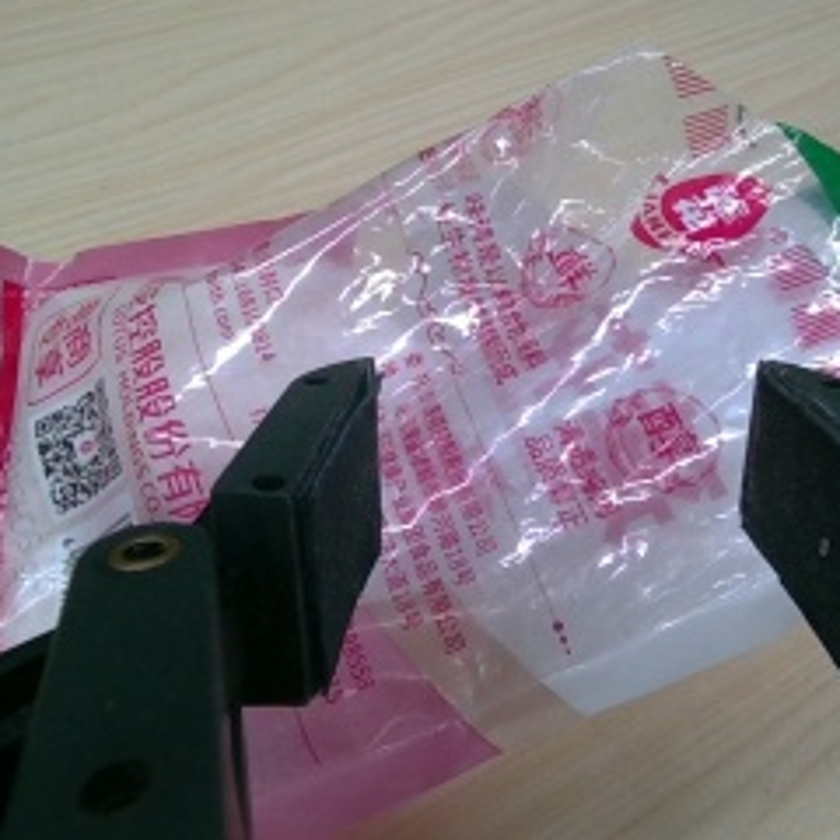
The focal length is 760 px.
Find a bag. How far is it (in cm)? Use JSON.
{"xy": [509, 435], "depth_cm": 13.3}
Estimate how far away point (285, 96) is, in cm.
27.1
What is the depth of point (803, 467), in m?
0.090
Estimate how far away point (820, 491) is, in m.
0.086
